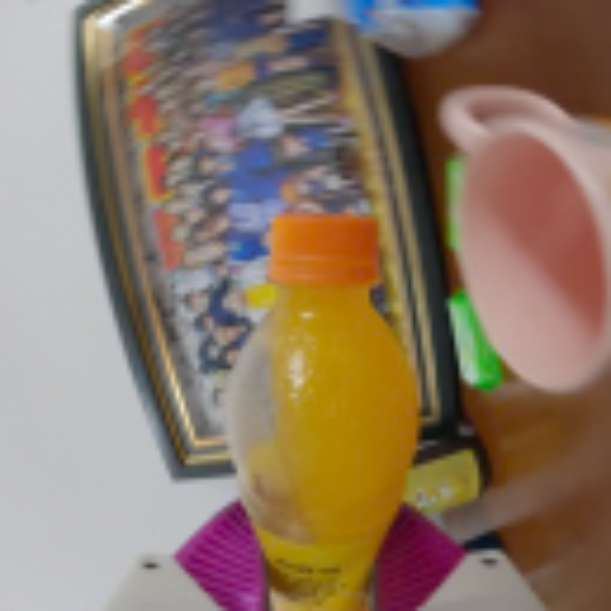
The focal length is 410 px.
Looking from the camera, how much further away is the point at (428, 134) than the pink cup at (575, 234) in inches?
Around 8.1 inches deeper.

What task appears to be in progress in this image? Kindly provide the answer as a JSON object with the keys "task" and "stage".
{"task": "grasping or moving a capped bottle", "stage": "the bottle is between the gripper fingers"}

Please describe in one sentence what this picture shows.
A gripper with magenta ribbed fingers is positioned at a bottle of orange liquid with an orange cap, with a framed group photograph, a pink cup and several other items on a brown surface nearby.

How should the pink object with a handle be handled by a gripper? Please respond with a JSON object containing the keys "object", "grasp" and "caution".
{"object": "pink cup", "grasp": "hold it by the handle or gently pinch its rim or wall", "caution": "use moderate force and avoid knocking it against nearby items"}

